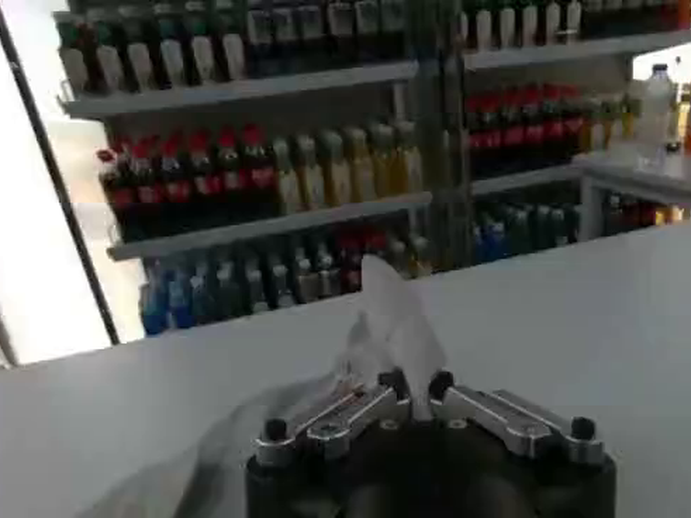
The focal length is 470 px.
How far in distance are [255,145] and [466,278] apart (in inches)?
33.59

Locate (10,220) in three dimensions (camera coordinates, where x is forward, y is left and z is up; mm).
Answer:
(1823, 1230, 142)

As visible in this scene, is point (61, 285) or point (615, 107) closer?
point (615, 107)

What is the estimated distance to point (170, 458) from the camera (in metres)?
0.362

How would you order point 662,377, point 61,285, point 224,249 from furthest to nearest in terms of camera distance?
point 61,285 > point 224,249 > point 662,377

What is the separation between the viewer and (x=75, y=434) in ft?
1.363

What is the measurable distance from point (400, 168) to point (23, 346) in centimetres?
169.4

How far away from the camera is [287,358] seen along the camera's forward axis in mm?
478

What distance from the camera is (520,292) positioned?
536 mm

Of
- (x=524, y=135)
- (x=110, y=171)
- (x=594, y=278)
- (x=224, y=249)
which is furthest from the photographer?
(x=224, y=249)

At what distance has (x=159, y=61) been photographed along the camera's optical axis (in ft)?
3.934

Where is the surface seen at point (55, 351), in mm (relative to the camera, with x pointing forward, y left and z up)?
(1999, 1181, -379)

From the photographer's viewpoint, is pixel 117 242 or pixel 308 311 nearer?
pixel 308 311

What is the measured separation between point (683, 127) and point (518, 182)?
45.2cm

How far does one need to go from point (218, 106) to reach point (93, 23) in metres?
0.421

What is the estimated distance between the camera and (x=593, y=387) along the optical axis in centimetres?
35.9

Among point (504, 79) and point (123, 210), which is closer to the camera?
point (123, 210)

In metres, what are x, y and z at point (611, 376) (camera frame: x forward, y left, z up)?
(0.368, -0.223, -0.099)

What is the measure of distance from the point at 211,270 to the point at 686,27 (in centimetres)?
169.6

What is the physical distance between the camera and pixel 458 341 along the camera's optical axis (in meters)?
0.456

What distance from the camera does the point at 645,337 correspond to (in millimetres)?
413

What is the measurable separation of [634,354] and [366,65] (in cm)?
110.3

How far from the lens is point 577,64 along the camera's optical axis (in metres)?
1.690
